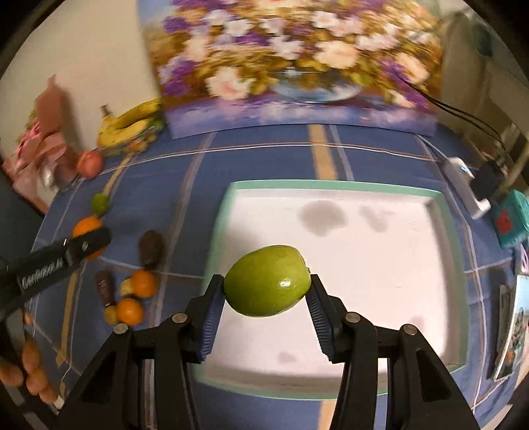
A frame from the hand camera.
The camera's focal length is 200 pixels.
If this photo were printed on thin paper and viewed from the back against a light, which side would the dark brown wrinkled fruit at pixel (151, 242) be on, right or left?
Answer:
right
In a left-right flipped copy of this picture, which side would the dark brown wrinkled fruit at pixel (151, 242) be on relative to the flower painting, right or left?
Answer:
right
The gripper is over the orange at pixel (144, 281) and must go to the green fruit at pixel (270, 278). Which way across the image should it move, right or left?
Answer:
right
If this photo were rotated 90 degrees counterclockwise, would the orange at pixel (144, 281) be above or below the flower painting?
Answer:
below
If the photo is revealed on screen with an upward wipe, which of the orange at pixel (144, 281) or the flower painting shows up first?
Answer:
the orange
